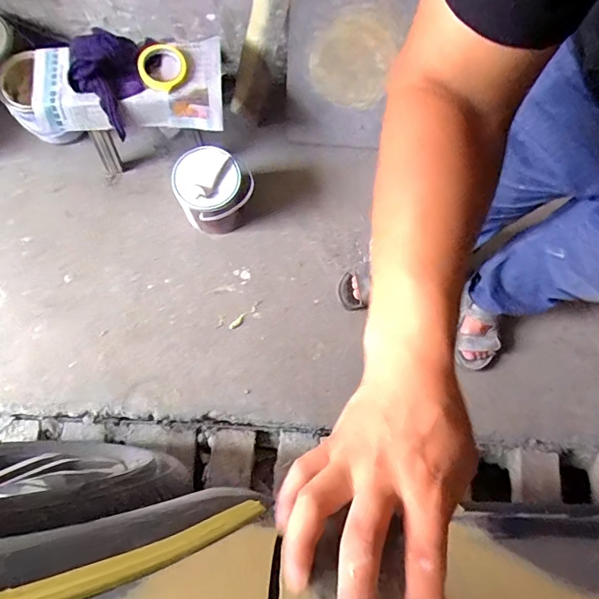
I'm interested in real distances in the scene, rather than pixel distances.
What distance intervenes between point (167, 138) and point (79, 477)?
79.4 centimetres

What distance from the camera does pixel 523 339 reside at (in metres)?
1.198

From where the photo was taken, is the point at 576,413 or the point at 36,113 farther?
the point at 576,413

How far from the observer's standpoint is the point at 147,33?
113.4cm

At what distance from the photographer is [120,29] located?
110.9 cm

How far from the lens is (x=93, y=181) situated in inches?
44.67

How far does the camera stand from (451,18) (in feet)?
0.894

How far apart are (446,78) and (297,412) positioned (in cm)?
89.2

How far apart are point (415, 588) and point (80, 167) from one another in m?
1.204

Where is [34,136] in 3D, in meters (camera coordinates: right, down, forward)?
(-0.665, -0.410, 1.121)

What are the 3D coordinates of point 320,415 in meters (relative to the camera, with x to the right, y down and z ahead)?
(0.051, 0.279, 1.069)

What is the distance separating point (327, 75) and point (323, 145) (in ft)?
0.591

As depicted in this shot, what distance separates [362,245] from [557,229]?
18.83 inches

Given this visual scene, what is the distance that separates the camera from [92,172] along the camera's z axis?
3.727ft

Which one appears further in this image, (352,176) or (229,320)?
(352,176)

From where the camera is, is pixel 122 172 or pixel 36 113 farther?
pixel 122 172

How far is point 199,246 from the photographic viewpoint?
1.153 metres

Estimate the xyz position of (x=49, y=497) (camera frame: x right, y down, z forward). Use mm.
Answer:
(-311, 247, 555)

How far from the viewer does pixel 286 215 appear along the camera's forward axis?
118.5cm

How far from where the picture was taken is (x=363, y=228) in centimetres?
115.1

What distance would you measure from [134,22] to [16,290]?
0.703 metres
